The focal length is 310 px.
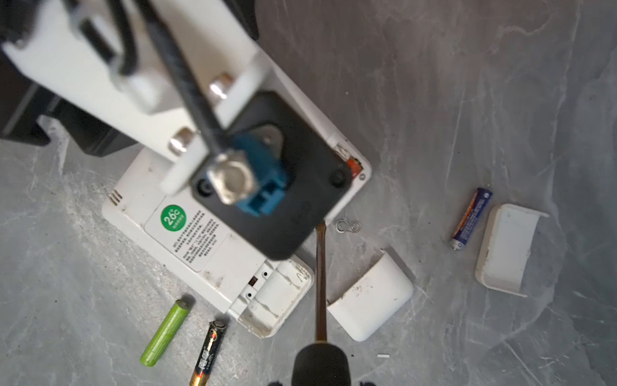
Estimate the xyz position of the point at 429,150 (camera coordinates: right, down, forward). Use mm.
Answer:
(83, -27, 215)

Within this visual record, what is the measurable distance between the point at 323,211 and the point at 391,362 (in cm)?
18.2

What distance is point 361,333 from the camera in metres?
0.203

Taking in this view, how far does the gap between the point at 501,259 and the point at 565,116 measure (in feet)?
0.342

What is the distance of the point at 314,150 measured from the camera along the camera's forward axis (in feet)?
0.249

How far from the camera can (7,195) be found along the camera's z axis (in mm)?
205

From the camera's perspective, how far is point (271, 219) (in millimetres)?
79

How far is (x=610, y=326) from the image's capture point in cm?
22.0

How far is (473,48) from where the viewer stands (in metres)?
0.215

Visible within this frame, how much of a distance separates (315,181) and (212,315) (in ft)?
0.553

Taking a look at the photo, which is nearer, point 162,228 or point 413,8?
point 162,228

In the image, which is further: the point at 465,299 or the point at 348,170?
the point at 465,299

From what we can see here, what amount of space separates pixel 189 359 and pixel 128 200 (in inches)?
4.18

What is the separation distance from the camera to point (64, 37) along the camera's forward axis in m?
0.086

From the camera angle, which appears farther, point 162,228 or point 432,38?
point 432,38

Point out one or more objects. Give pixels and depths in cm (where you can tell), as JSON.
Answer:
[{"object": "bench", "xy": [562, 93], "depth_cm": 21.8}, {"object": "screwdriver", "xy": [321, 287]}, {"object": "green battery", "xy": [167, 331], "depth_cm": 20.0}]

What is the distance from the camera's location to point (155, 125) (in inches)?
3.23

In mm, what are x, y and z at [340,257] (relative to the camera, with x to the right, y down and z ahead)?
(22, 42, 213)
